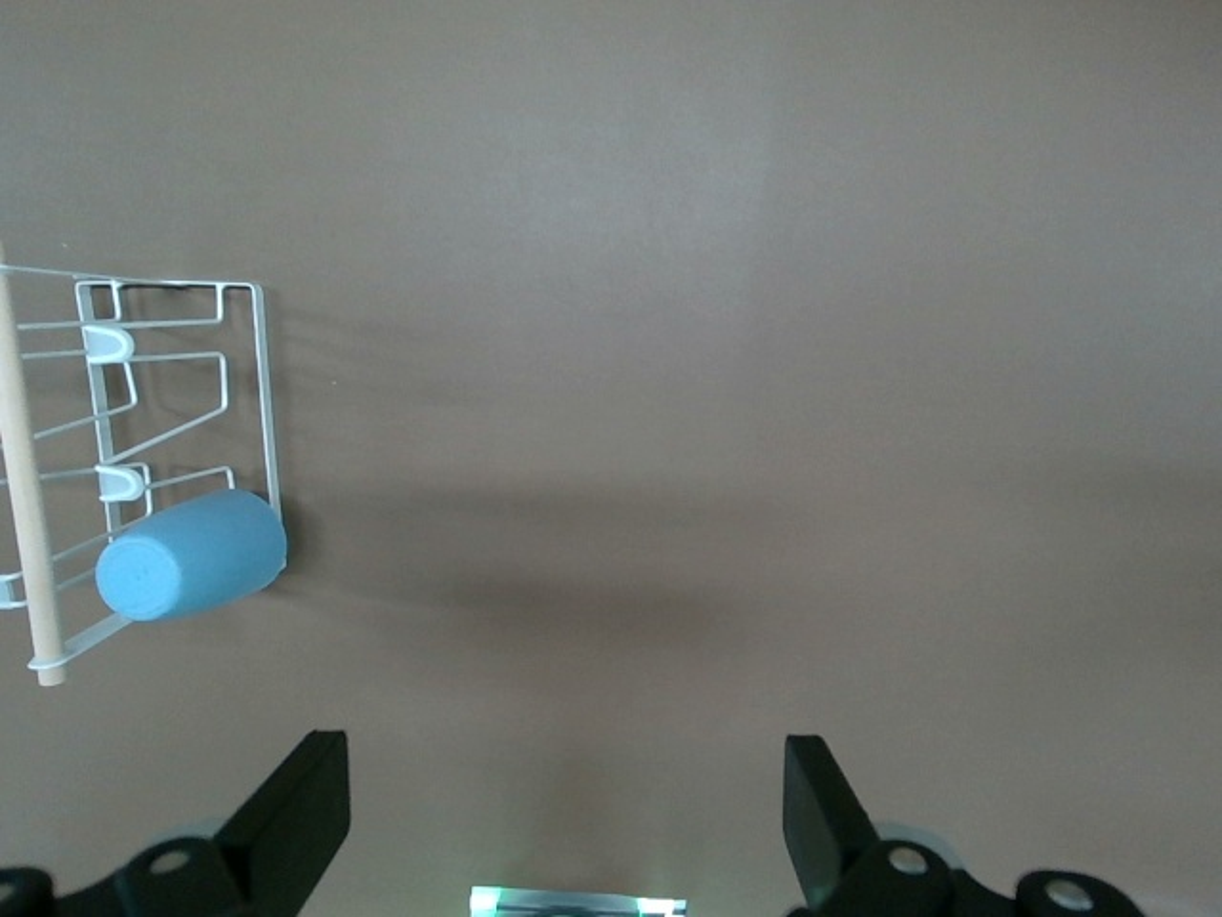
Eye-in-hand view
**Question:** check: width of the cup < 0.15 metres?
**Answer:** yes

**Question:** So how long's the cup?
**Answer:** around 0.137 metres

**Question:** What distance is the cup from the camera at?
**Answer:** around 0.458 metres

